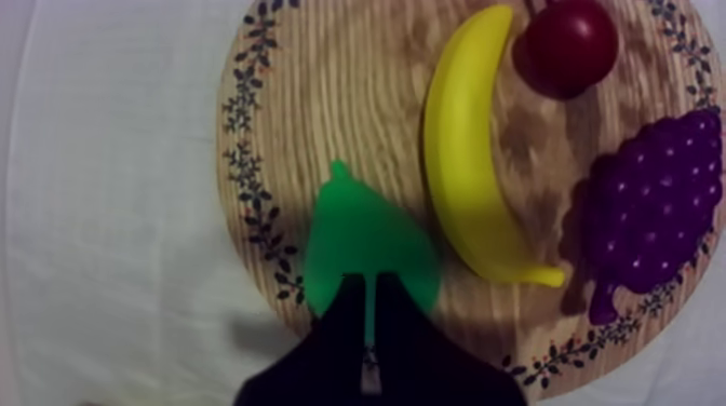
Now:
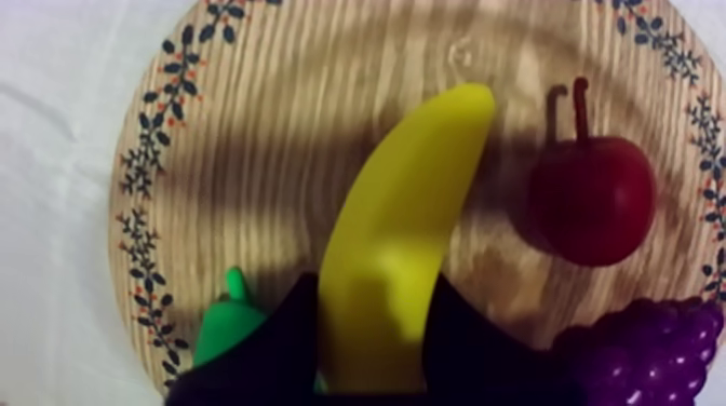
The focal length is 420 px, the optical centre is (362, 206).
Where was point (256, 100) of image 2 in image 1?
[323, 40]
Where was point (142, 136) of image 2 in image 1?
[238, 86]
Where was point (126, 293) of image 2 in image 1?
[237, 217]
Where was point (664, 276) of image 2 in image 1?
[659, 102]
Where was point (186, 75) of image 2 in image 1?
[267, 35]
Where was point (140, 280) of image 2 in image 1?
[249, 201]
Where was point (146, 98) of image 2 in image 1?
[237, 58]
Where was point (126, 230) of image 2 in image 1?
[233, 162]
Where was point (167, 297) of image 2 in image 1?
[274, 209]
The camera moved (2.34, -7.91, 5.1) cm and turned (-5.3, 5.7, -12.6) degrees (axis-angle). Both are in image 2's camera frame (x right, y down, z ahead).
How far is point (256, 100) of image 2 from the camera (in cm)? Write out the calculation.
Same point in image 1: (323, 40)
Lens distortion: too large to triangulate
Depth ≈ 16.9 cm
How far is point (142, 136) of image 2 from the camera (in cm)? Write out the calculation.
Same point in image 1: (238, 86)
Lens distortion: too large to triangulate
Depth ≈ 17.2 cm
